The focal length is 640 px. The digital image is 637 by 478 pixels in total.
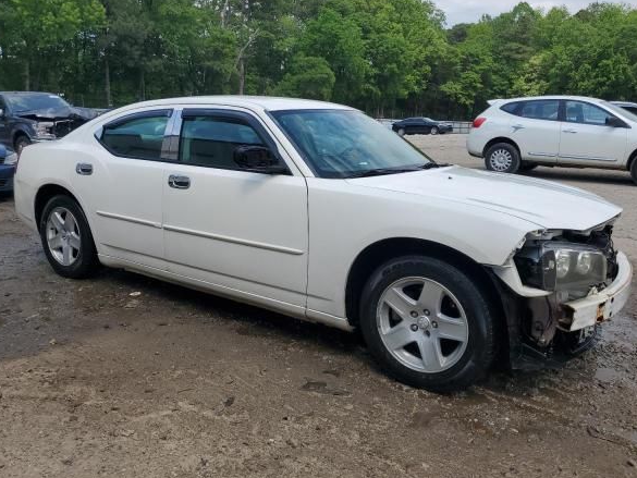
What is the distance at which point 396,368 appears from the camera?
3.55m

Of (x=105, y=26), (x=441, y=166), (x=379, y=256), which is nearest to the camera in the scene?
(x=379, y=256)

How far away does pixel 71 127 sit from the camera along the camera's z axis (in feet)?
44.7

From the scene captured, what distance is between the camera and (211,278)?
4.37 metres

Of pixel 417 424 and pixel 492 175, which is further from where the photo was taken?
pixel 492 175

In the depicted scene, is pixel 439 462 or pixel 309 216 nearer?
pixel 439 462

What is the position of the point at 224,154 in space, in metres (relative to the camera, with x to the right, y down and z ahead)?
(-0.64, -0.58, 4.33)

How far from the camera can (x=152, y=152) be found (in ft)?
15.6

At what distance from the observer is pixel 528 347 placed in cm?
328

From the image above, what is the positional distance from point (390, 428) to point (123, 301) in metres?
2.71

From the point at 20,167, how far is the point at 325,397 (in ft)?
13.0

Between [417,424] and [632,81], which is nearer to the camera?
[417,424]

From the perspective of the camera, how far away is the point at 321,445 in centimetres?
296

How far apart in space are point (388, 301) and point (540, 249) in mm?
860

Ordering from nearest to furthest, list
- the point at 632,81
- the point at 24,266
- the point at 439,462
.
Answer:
the point at 439,462 → the point at 24,266 → the point at 632,81

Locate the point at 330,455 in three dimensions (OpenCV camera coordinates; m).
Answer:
(0.05, 0.97, 2.88)

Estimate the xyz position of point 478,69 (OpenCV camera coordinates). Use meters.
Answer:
(19.26, -20.44, 76.60)

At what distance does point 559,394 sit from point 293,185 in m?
1.92

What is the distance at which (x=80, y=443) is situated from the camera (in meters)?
2.94

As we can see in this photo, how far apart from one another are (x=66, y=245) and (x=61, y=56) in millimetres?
48679

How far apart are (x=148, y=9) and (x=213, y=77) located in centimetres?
810

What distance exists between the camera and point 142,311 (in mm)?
4781

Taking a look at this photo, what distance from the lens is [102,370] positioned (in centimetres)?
374
